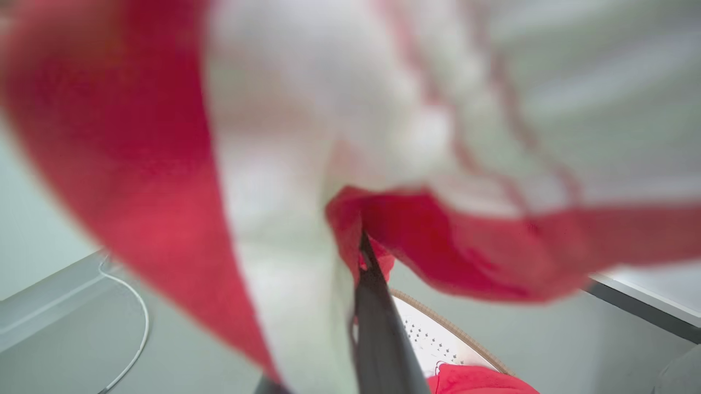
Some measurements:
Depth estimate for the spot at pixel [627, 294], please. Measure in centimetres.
54.3 cm.
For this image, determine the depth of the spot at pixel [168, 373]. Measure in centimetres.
50.6 cm.
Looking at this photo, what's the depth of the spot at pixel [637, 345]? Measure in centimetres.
47.4 cm.
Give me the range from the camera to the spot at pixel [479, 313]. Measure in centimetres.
54.4 cm.
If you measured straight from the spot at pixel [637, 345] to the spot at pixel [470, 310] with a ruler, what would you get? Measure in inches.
12.4 in.
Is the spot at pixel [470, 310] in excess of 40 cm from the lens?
Yes.
